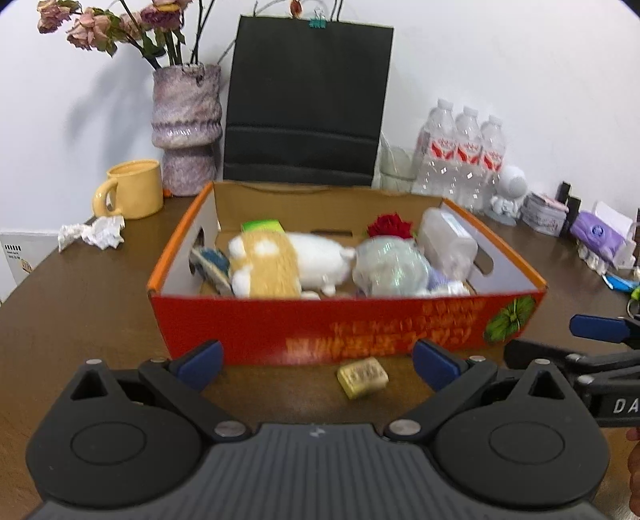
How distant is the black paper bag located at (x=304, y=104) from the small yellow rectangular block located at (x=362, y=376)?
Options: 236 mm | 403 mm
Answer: 403 mm
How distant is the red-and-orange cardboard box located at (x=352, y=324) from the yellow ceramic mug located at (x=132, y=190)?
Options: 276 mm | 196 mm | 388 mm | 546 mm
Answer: 388 mm
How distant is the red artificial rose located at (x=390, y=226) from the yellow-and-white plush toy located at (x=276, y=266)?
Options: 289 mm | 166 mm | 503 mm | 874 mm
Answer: 166 mm
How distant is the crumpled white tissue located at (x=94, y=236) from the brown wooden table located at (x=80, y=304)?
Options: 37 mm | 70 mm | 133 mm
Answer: 133 mm
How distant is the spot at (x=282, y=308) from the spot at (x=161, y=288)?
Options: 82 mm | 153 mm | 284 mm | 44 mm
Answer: 82 mm
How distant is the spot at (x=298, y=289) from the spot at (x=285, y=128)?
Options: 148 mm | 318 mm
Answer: 318 mm
